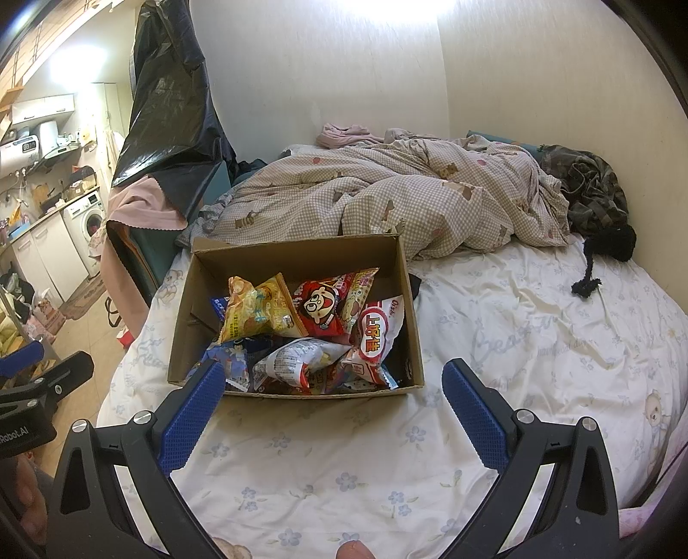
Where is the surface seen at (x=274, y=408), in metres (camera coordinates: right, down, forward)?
(-0.075, 0.156, 0.308)

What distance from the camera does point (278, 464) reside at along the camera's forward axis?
24.5 cm

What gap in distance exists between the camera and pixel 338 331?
28.8 cm

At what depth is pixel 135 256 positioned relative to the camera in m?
0.529

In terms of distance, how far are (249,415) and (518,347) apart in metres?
0.381

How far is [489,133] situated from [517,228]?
3.611ft

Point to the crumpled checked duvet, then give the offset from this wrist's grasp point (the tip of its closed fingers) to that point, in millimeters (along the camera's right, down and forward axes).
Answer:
[387, 198], offset (113, -221, 399)

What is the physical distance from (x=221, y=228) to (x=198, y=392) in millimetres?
752

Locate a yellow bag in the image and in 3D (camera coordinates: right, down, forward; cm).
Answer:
[258, 314], at (-7.9, 3.0, 27.2)

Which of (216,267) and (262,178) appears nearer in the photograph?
(216,267)

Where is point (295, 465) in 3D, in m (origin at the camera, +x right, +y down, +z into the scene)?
(-0.042, 0.199, 0.243)

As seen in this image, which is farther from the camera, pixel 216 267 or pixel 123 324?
pixel 123 324

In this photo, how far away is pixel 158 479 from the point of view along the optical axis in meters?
0.040

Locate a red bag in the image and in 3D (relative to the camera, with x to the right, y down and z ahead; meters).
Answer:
(320, 308), at (-0.014, 0.025, 0.303)

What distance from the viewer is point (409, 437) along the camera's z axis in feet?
0.840

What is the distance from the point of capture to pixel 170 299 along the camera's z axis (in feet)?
1.746

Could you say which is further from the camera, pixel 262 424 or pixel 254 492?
pixel 262 424

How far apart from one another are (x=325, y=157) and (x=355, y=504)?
78.8cm

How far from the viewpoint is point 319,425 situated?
0.929 feet

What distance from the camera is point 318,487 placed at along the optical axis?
0.719ft

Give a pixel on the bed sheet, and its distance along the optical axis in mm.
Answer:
(495, 344), 324 mm
